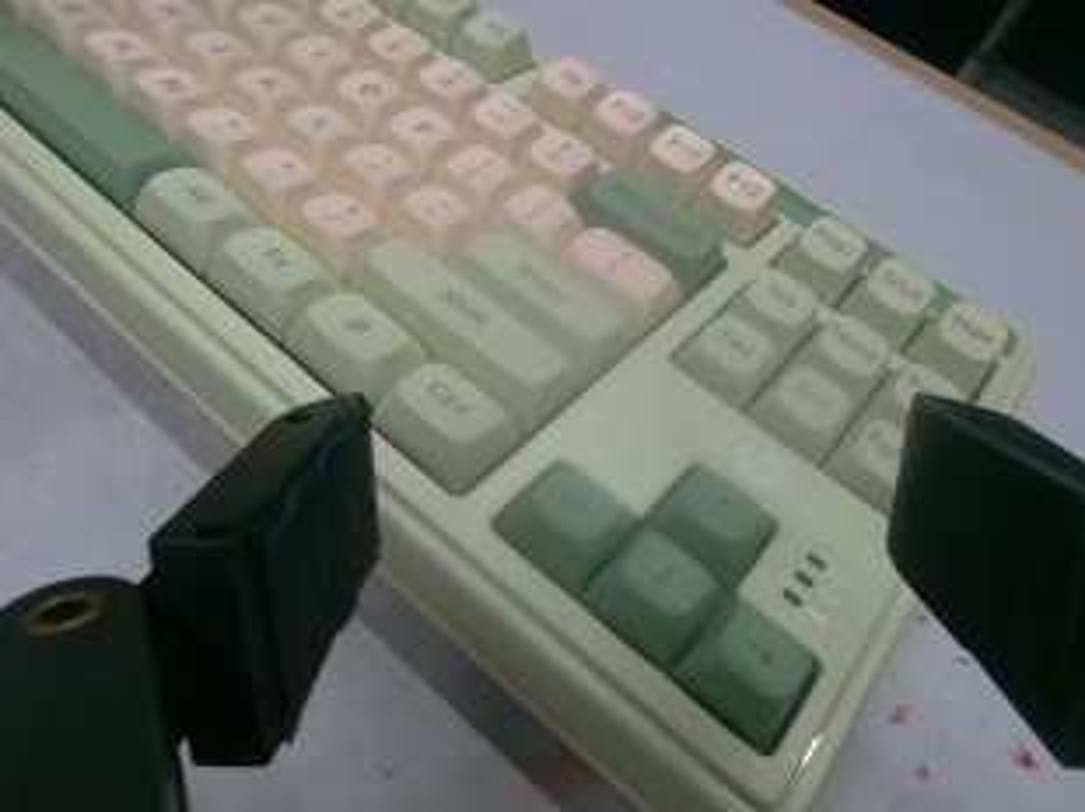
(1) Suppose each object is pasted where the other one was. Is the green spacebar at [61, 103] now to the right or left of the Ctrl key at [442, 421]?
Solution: Right.
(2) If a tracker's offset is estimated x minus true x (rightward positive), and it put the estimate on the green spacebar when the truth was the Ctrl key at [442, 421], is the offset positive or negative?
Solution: Negative.
